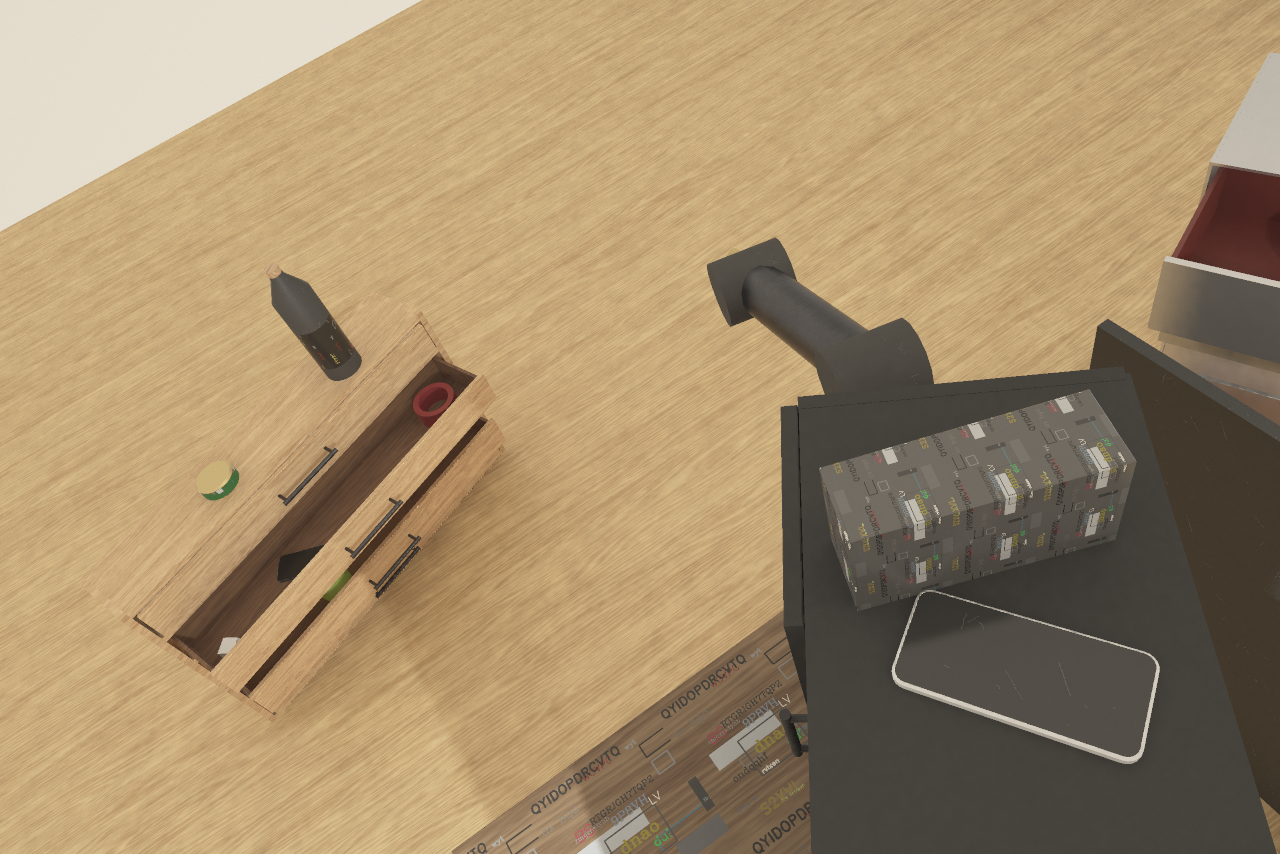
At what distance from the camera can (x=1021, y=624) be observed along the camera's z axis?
621 mm

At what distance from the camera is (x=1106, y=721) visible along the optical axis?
572mm

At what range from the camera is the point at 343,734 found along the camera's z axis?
2235 millimetres

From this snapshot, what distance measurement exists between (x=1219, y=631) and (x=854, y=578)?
3.962 ft

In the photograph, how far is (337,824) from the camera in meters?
2.102

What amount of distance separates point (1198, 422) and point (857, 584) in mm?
893

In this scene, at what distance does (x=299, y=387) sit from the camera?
216.8cm

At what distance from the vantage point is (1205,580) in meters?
1.468

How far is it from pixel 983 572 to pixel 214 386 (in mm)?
2990

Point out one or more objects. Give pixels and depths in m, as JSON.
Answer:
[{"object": "phone", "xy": [1029, 675], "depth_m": 0.600}]

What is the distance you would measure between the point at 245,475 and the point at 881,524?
1758 mm

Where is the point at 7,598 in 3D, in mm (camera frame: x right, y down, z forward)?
(-1857, 503, 2779)

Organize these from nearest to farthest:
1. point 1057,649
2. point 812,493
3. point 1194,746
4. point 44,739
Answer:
1. point 1194,746
2. point 1057,649
3. point 812,493
4. point 44,739

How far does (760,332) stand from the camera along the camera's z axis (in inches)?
105.54

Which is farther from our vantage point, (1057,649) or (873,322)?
(873,322)

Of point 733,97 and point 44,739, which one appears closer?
point 44,739

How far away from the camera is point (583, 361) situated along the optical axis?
9.135 ft

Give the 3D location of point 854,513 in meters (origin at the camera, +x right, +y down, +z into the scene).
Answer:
(0.136, 0.055, 0.601)
